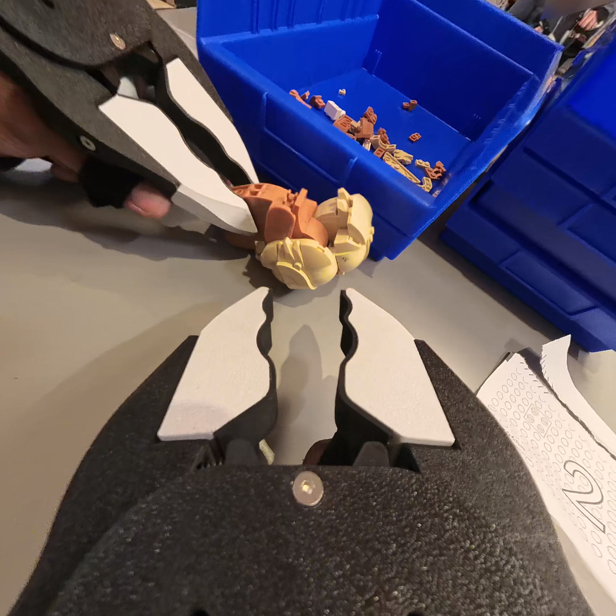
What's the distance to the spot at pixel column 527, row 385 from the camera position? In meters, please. 0.216
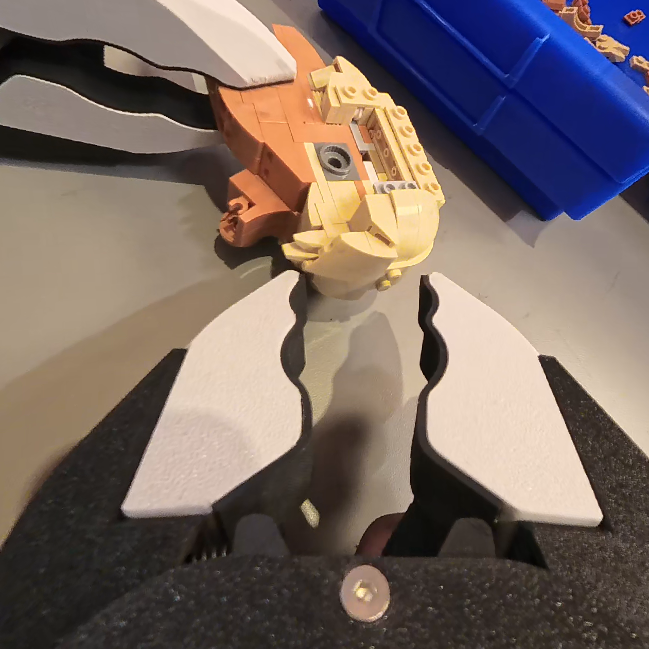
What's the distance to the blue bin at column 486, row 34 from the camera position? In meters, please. 0.159
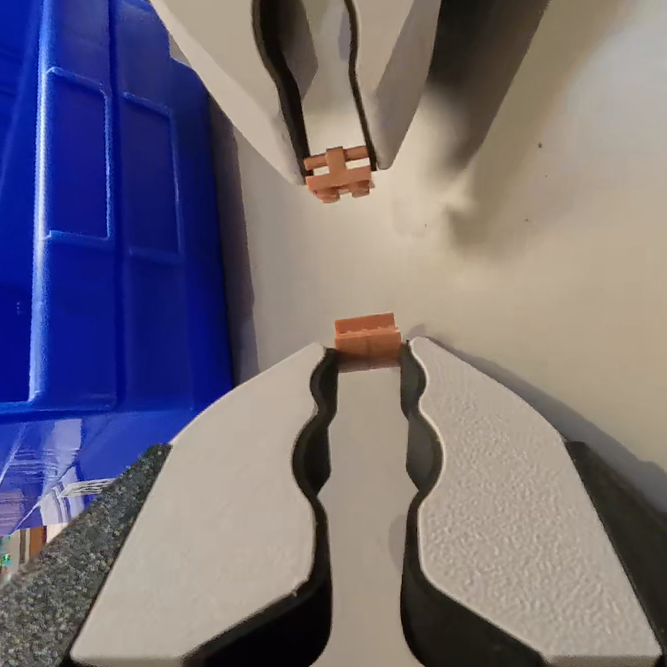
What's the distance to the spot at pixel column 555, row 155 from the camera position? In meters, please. 0.125
